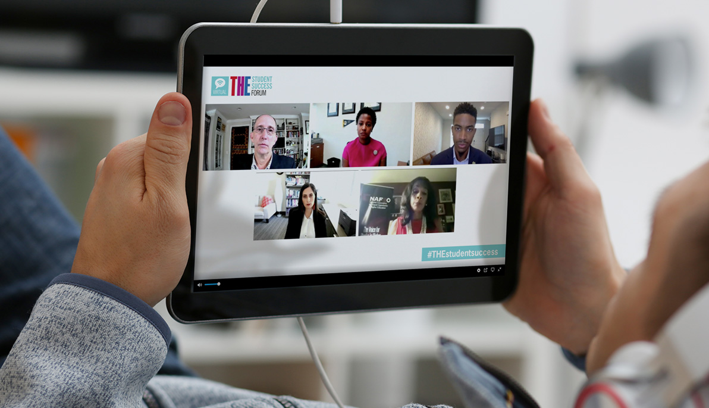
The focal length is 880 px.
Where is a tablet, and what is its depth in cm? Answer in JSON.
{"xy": [351, 168], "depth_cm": 58.1}
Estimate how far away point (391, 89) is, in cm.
58.0
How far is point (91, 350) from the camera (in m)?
0.48
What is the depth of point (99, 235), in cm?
51.2
